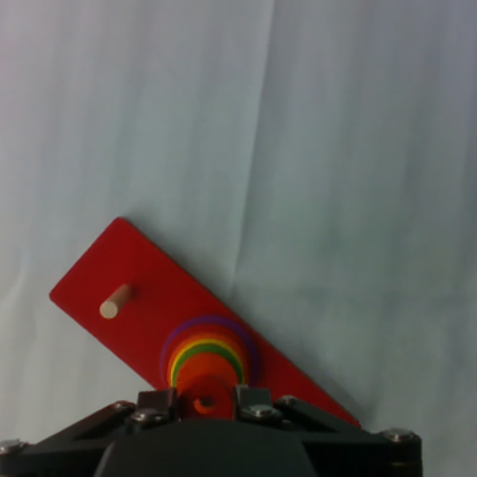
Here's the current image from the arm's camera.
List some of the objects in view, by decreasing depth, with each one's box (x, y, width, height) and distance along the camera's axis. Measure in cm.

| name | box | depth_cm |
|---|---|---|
| red wooden peg board | [50, 219, 309, 206] | 32.1 |
| orange ring | [167, 330, 83, 56] | 30.0 |

